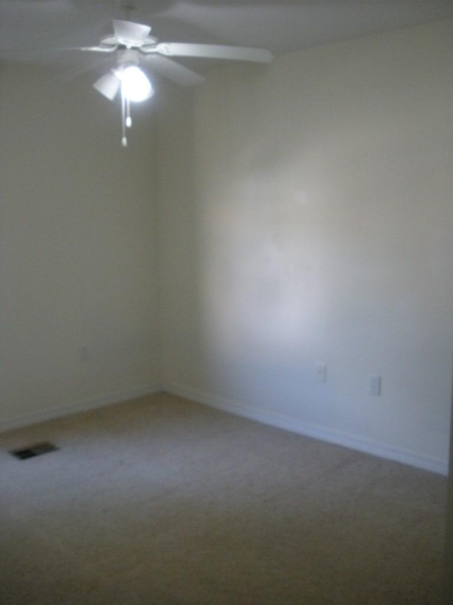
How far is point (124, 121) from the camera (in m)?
2.939
